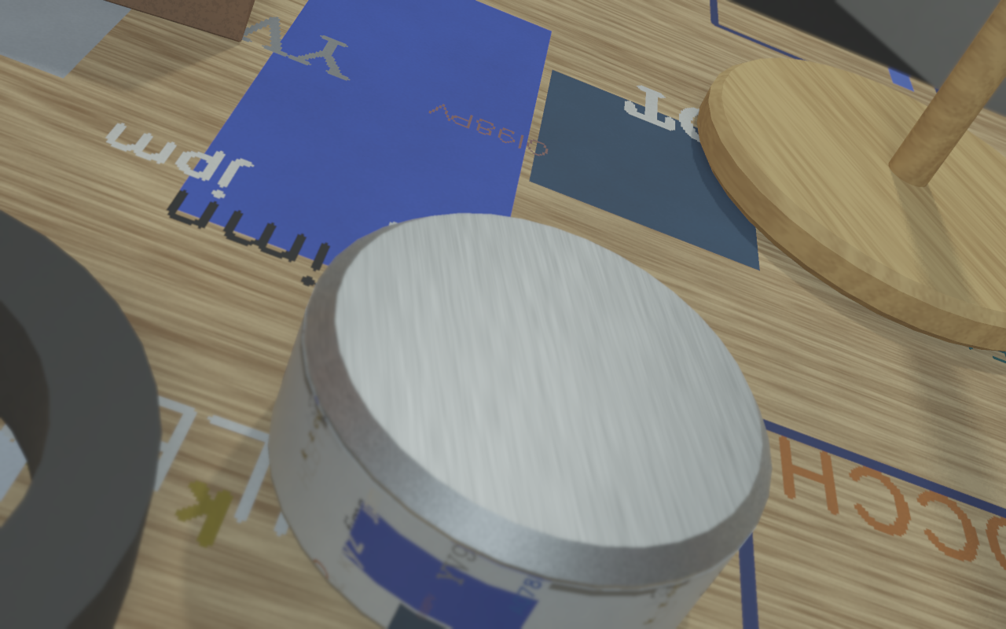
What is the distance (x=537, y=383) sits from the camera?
0.18 metres

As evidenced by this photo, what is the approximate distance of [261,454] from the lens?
7.82 inches

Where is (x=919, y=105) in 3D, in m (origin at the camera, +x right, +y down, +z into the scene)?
(0.149, -0.075, 0.402)

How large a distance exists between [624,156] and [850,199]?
0.07 metres

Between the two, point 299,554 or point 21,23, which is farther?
point 21,23

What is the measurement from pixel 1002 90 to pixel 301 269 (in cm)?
329.7

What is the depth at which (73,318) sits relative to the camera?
174 millimetres

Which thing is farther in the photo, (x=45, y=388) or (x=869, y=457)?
(x=869, y=457)

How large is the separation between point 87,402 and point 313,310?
0.04 metres

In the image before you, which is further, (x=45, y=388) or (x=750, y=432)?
(x=750, y=432)

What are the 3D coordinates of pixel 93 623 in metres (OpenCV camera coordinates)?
(-0.054, 0.040, 0.147)

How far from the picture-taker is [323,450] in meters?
0.17

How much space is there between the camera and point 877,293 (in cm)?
30.5

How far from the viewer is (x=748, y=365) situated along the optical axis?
271 millimetres

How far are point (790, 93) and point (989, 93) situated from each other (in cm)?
6.3

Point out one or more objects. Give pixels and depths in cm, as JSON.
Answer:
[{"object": "can", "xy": [512, 433], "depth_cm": 17.3}]

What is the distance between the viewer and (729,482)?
18.3 centimetres

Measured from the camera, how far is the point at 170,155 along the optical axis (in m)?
0.25
